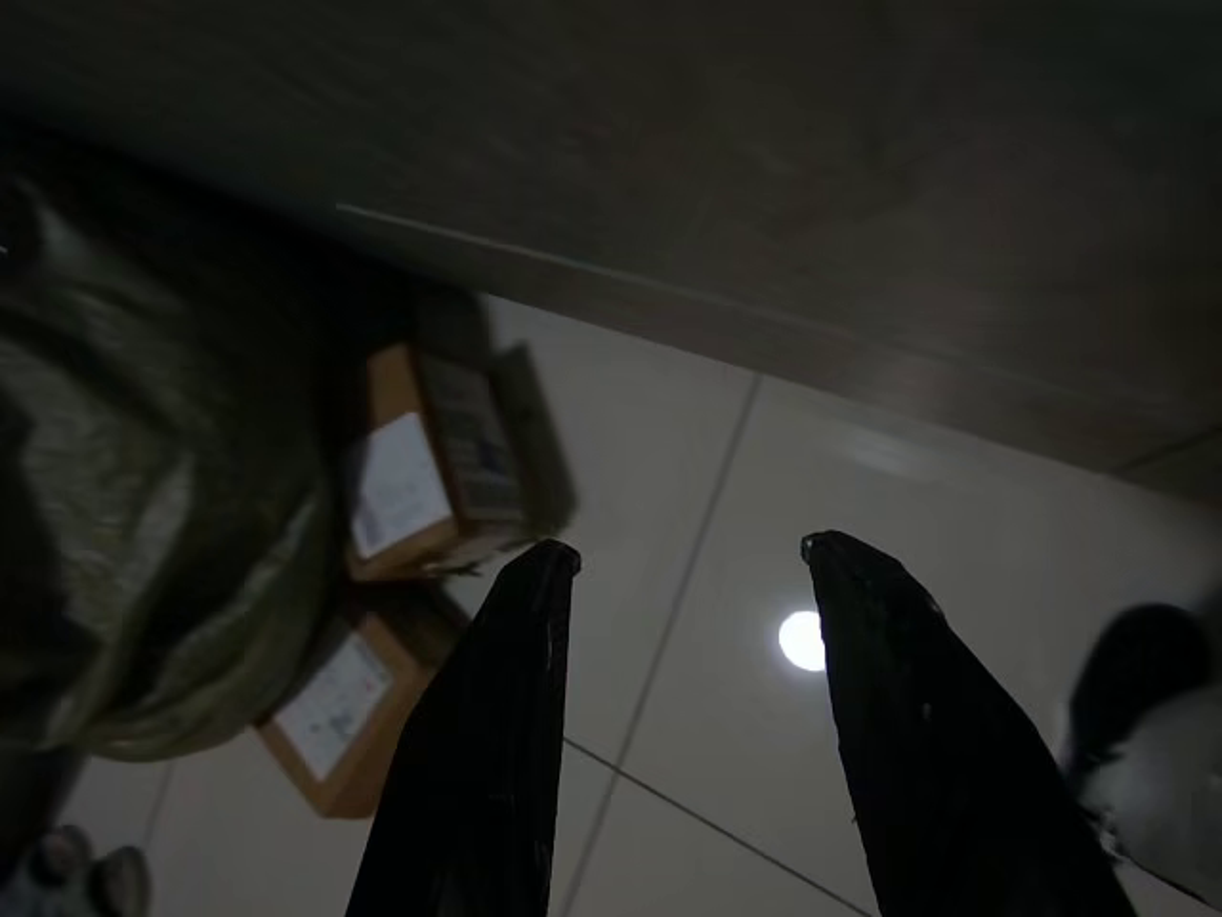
From this vantage point, how far off is the cardboard box at 430,476? Measure in centimeters. Round it. Number only. -> 65
What's the actual width across the cardboard box at 430,476? Measure in centimeters. Round it. Number only. -> 15
